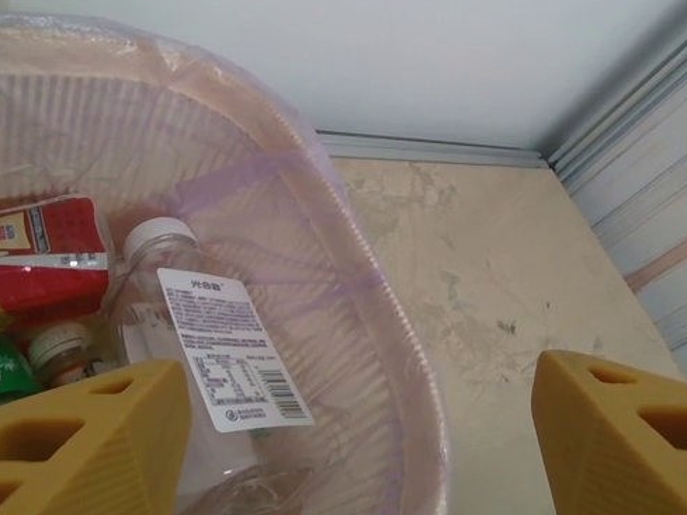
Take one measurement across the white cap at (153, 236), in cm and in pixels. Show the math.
True size ~ 3.5 cm
Endpoints: (123, 247), (186, 225)
Size in the image = sqrt((186 - 123)**2 + (247 - 225)**2) = 67 px
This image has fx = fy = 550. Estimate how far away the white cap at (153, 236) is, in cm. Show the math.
Distance = focal length * true size / size in the image = 550 * 3.5 / 67 = 28.7 cm
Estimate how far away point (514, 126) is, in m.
1.024
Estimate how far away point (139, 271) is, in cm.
28.1
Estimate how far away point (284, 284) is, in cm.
27.6
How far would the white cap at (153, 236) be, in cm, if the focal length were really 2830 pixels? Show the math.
Distance = focal length * true size / size in the image = 2830 * 3.5 / 67 = 147.8 cm
